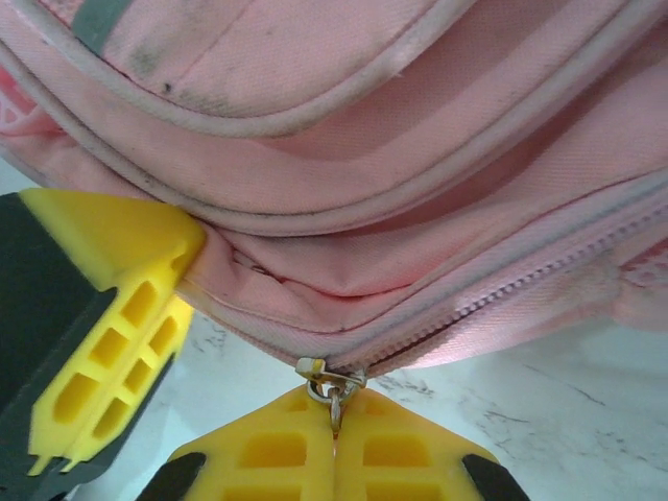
Which is at a greater distance from the camera, point (x=327, y=455) or point (x=532, y=381)?

Point (x=532, y=381)

How far back from the lens is point (x=144, y=289)?

9.5 centimeters

How far back from the lens is point (x=231, y=404)?

17.3 centimeters

Which is closer to where the photo was taken from, point (x=474, y=49) or point (x=653, y=374)?

Point (x=474, y=49)

Calculate the distance from point (x=231, y=404) to point (x=653, y=374).

15.3 centimeters

i need the depth for point (x=577, y=224)

8.1 centimeters

What distance separates point (x=577, y=224) from point (x=144, y=289)?

9.4 centimeters

